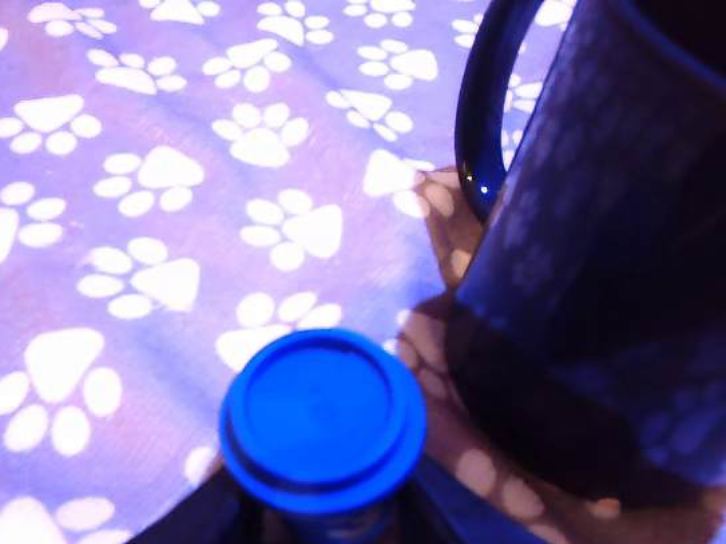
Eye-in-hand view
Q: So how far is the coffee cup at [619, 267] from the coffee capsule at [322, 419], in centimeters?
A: It's about 5.4 cm.
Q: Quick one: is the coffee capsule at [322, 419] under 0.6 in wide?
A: no
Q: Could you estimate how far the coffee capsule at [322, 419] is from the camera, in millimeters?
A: Estimated at 96 mm.
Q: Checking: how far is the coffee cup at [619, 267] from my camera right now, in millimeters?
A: That's 98 mm.
